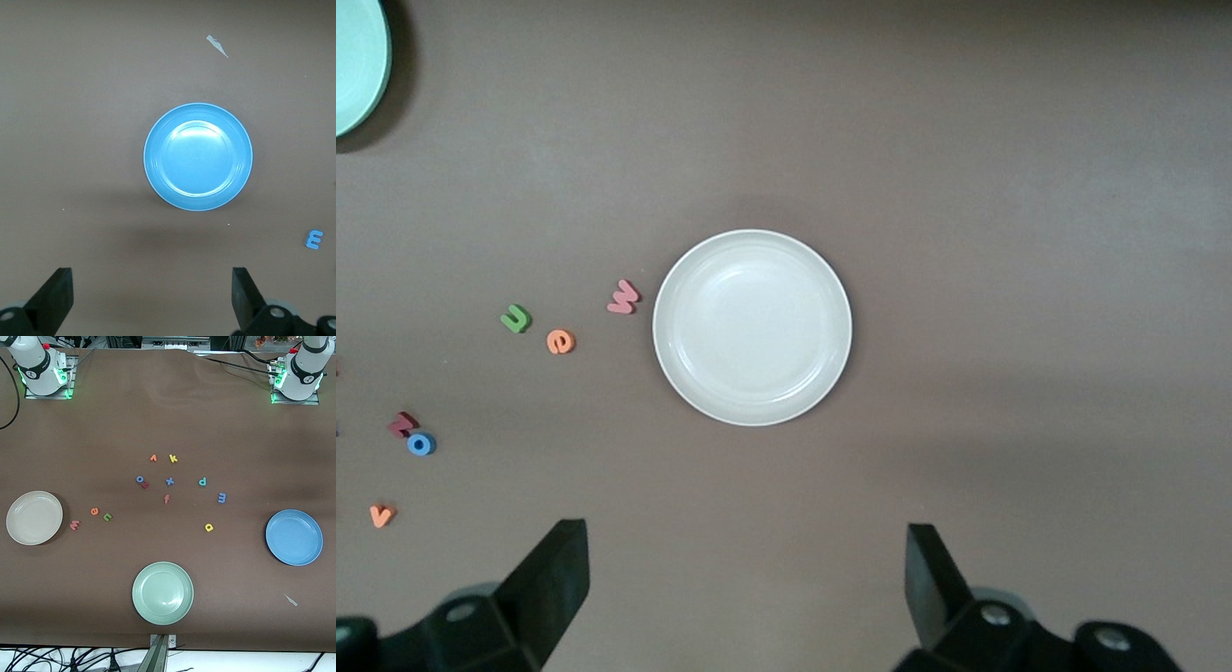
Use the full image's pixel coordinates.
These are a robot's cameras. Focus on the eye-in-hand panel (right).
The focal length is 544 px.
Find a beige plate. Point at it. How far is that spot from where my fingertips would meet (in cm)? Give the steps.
Where the fingertips would meet: at (752, 535), depth ≈ 16.4 cm
Beige plate: at (752, 326), depth ≈ 56.0 cm
Forward = object depth - fingertip depth = 56.0 - 16.4 = 39.6 cm
Right of the fingertips ≈ -2.5 cm
Down from the fingertips ≈ -7.1 cm
Total distance = √(forward² + right² + down²) = √(39.6² + (-2.5)² + (-7.1)²) = 40.3 cm
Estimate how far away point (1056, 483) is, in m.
0.59
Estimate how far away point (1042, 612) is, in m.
0.61
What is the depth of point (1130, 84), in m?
0.52
